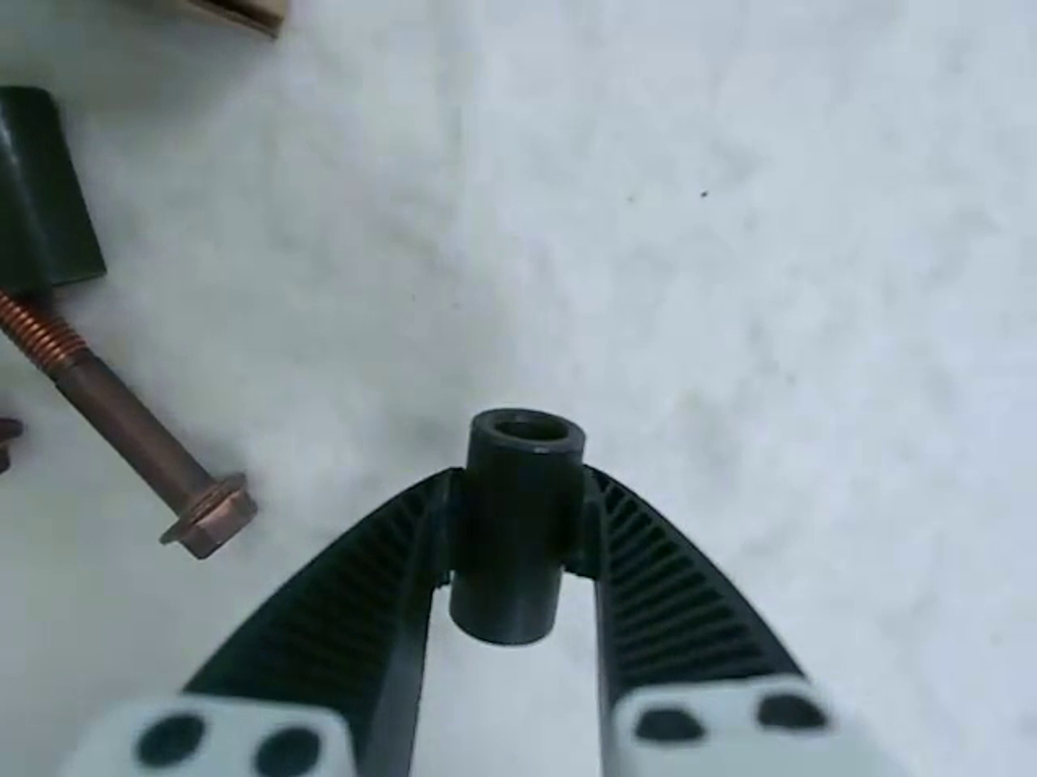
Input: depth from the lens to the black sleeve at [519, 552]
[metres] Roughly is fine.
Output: 0.12
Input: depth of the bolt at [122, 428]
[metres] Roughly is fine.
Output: 0.14
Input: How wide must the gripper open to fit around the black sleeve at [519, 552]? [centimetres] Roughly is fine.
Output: 2
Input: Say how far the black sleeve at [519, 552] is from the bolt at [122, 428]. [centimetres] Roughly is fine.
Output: 8
